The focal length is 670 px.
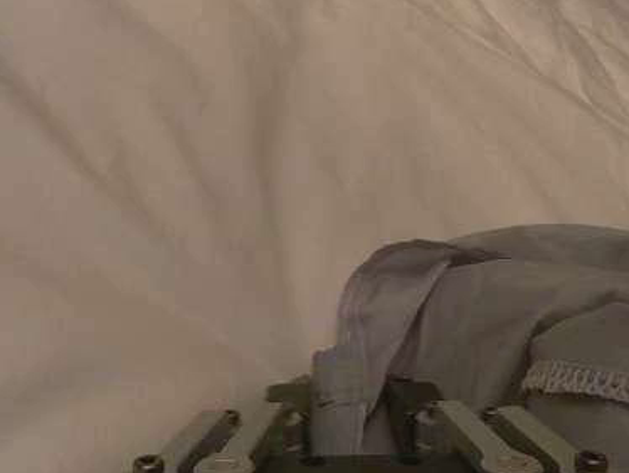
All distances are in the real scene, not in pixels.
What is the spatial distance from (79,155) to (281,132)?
0.104m

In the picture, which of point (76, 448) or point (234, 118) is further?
point (234, 118)

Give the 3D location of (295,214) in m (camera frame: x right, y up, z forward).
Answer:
(-0.008, 0.009, 0.266)

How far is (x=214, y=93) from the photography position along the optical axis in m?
0.293

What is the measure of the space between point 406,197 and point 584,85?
32.3cm

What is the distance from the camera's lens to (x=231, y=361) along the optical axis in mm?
190

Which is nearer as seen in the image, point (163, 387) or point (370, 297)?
point (163, 387)

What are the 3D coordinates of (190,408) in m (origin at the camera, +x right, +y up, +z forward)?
(-0.032, -0.044, 0.171)

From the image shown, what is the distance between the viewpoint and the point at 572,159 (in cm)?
40.5

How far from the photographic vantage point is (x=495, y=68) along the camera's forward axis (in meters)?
0.449

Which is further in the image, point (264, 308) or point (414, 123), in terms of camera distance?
point (414, 123)

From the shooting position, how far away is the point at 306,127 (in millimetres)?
315

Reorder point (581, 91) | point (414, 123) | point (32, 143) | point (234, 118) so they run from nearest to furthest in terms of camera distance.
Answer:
point (32, 143), point (234, 118), point (414, 123), point (581, 91)

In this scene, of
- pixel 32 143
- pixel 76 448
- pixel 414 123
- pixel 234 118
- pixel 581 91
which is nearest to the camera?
pixel 76 448

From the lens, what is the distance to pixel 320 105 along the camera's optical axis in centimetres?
33.4

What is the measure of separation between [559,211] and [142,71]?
22.7 cm

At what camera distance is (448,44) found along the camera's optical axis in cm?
44.4

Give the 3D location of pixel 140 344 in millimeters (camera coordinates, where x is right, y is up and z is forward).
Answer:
(-47, -29, 177)

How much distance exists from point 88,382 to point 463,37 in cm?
38.7

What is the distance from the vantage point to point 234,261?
0.732 feet

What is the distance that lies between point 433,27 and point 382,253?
0.252 meters

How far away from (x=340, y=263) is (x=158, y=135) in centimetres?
8.5

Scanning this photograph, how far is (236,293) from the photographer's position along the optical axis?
212 mm
